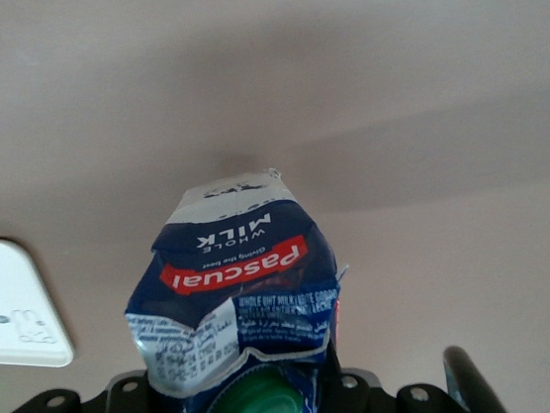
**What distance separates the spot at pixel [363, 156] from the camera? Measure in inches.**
roughly 13.9 in

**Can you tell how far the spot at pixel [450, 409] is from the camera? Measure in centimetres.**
roughly 9.9 cm

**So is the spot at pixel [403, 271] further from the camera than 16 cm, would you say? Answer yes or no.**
yes

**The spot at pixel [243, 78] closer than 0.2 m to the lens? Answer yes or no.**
no

